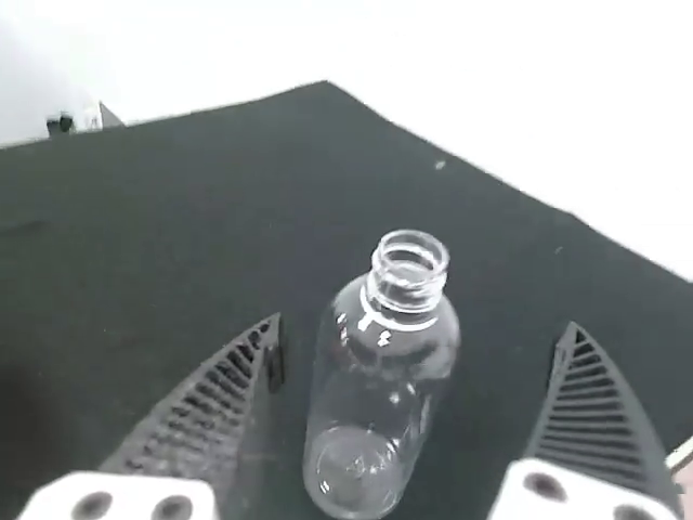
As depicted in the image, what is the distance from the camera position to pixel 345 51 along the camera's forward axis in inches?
20.27

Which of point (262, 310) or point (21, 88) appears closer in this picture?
point (262, 310)

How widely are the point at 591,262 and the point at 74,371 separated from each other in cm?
27.9

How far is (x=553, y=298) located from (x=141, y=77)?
909 millimetres

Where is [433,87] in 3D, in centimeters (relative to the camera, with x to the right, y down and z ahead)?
(8.5, -15.0, 44.8)

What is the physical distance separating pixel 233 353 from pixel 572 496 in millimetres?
69

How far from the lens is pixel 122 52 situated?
3.131 ft

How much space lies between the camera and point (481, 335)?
237 millimetres

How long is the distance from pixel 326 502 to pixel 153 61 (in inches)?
34.60

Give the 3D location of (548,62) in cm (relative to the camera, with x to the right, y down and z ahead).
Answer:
(15.5, -14.1, 36.8)

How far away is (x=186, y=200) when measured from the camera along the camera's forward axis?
305 millimetres

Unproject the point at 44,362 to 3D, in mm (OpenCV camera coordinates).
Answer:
(-128, 48, 213)

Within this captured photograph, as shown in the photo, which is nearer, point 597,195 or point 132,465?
point 132,465

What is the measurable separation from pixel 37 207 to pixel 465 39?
34.1 centimetres

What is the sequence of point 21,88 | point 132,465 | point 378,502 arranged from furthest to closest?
point 21,88, point 378,502, point 132,465

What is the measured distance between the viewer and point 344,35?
0.508 meters

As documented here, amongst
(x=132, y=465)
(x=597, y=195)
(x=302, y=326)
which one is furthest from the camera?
(x=597, y=195)

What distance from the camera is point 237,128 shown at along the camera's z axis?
37.8 cm

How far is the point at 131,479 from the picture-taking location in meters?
0.074

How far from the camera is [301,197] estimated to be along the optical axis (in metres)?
0.319

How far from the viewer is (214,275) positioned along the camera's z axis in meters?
0.259

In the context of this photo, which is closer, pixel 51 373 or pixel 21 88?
pixel 51 373

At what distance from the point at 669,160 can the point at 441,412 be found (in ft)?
0.835
